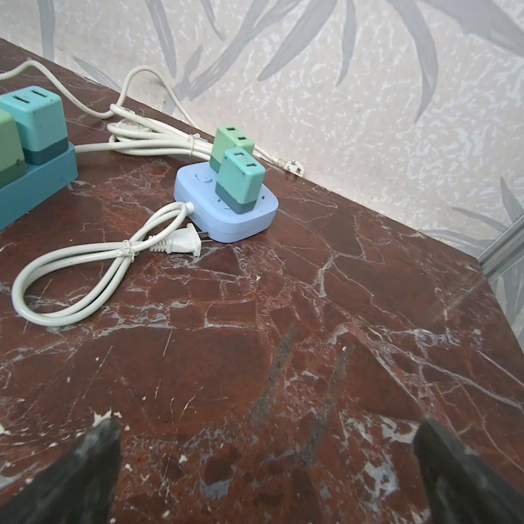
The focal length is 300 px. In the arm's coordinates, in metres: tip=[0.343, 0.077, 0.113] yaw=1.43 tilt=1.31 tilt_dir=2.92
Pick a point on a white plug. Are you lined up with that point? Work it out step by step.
White plug: pixel (184, 241)
Going straight down, the gripper lands at: (201, 508)
Offset right in the image ~ -0.046 m
Offset up in the image ~ 0.178 m
Image right, in the arm's axes = (cos(yaw), sin(yaw)) = (cos(1.43), sin(1.43)) = (0.140, 0.990)
Image up, in the arm's axes = (-sin(yaw), cos(yaw)) = (-0.990, 0.140)
Move = offset right * image right + offset up * image up = -0.046 * (0.140, 0.990) + 0.178 * (-0.990, 0.140) = (-0.183, -0.021) m
Goal = tip + move = (0.343, 0.077) + (-0.183, -0.021) = (0.160, 0.056) m
Length of the move = sqrt((-0.183)**2 + (-0.021)**2) = 0.184 m
Lined up (within 0.02 m)? 0.184 >= 0.02, so no
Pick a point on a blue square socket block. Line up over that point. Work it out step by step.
Blue square socket block: pixel (227, 226)
Going straight down, the gripper lands at: (201, 508)
Offset right in the image ~ -0.010 m (measured in the arm's xy plane; from this camera angle, the point appears right of the landing spot)
Offset up in the image ~ 0.205 m
Image right, in the arm's axes = (cos(yaw), sin(yaw)) = (cos(1.43), sin(1.43)) = (0.140, 0.990)
Image up, in the arm's axes = (-sin(yaw), cos(yaw)) = (-0.990, 0.140)
Move = offset right * image right + offset up * image up = -0.010 * (0.140, 0.990) + 0.205 * (-0.990, 0.140) = (-0.204, 0.019) m
Goal = tip + move = (0.343, 0.077) + (-0.204, 0.019) = (0.139, 0.096) m
Length of the move = sqrt((-0.204)**2 + 0.019**2) = 0.205 m
Lined up to begin with (within 0.02 m)? 0.205 >= 0.02, so no
